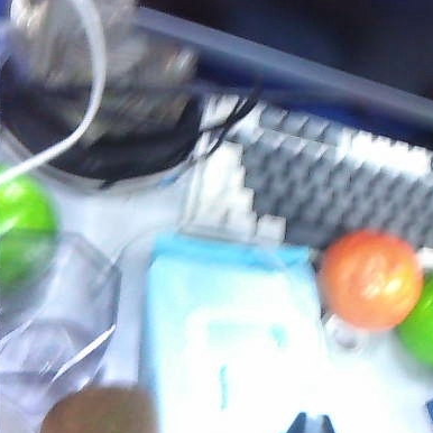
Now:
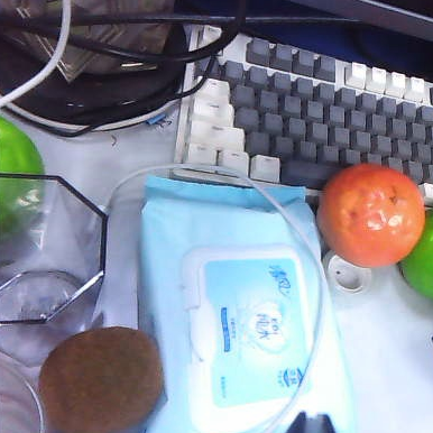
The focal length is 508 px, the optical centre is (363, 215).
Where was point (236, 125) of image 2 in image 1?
[246, 185]
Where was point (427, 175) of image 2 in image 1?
[426, 239]
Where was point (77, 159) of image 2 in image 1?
[92, 214]
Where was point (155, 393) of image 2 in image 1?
out of view
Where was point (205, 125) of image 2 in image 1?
[217, 184]
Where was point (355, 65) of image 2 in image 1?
[361, 133]
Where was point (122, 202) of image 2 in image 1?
[131, 258]
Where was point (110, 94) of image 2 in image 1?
[129, 154]
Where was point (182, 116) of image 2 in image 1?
[195, 175]
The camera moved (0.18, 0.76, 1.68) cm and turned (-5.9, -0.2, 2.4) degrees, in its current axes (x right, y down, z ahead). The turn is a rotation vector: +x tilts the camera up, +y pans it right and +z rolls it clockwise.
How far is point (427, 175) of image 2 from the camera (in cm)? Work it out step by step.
In image 1: (426, 239)
Lens distortion: small
Without the rotation = (426, 239) rotated by (5.9, 0.2, -2.4) degrees = (428, 184)
Disparity in y = 184 - 175 = 9 px, too small to triangulate
Depth ≈ 43.7 cm
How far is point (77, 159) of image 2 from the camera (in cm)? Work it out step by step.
In image 1: (92, 214)
Lens distortion: small
Without the rotation = (92, 214) rotated by (5.9, 0.2, -2.4) degrees = (92, 173)
Disparity in x = 92 - 77 = 15 px
Pixels from centre = 92 - 363 = -271 px
Depth = (focal length * move right - pixels from centre * move ahead) / disparity = (508 * 0.18 - (-271) * 1.68) / 15 = (91.44 - (-455.28)) / 15 = 546.72 / 15 = 36.4 cm
